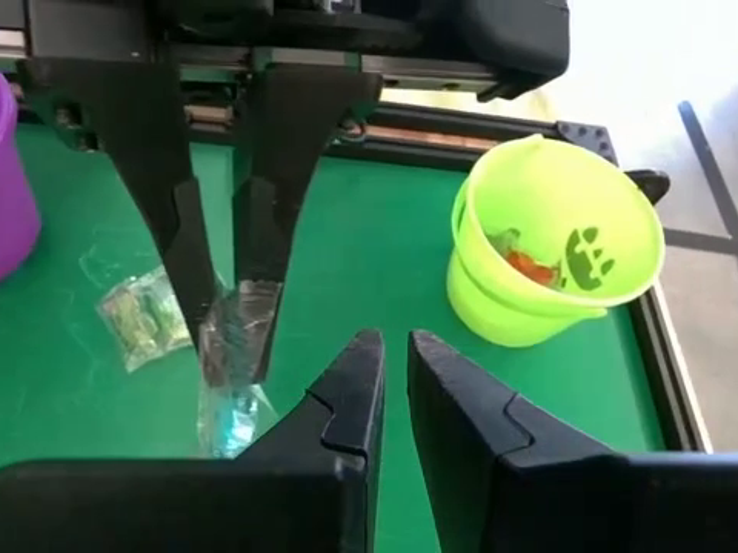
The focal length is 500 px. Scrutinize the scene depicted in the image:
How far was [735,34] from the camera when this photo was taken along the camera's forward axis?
8.130ft

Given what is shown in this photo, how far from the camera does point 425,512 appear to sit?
0.351 meters

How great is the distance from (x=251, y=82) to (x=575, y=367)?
0.389 metres

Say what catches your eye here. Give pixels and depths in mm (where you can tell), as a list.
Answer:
- lime-green cup (552, 240): 456 mm
- little orange candy (531, 264)

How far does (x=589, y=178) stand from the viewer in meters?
0.406

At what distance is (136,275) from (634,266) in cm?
39.3

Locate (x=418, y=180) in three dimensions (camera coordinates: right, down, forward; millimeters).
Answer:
(51, -98, 512)

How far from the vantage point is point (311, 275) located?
1.428ft

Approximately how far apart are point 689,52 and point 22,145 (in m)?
2.784

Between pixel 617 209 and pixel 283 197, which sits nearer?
pixel 283 197

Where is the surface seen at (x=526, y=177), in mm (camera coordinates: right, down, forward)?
(132, -83, 421)

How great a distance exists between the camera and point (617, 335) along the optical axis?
1.476 feet

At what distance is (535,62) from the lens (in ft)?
0.415

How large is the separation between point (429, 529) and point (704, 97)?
247.6 centimetres

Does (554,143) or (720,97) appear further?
(720,97)

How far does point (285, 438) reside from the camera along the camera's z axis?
6.3cm

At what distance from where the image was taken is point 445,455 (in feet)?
0.258

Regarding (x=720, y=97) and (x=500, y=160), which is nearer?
(x=500, y=160)
